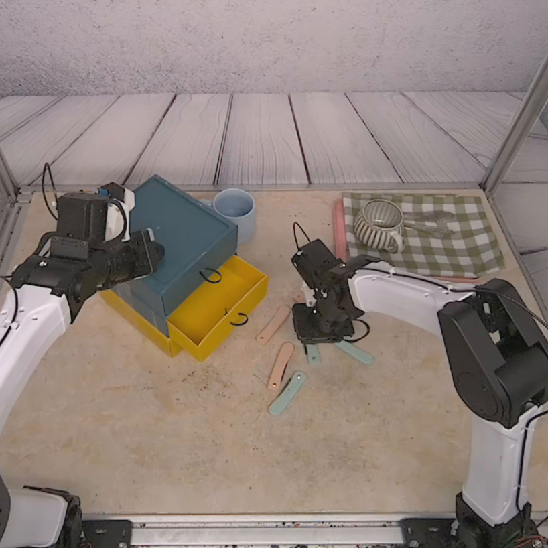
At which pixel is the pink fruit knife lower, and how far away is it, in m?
(284, 356), 0.941 m
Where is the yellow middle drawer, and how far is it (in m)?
(215, 318), 0.843 m
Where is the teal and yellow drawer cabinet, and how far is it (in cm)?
(188, 303), 86.7 cm
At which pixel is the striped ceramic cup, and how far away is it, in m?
(379, 223), 1.144 m
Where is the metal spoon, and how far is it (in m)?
(441, 224), 1.153 m
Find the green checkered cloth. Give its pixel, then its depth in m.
(446, 234), 1.112 m
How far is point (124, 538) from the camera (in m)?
0.748
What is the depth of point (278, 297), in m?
1.034
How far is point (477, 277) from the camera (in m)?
1.046
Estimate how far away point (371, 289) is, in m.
0.669
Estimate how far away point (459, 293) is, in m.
0.569
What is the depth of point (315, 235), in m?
1.138
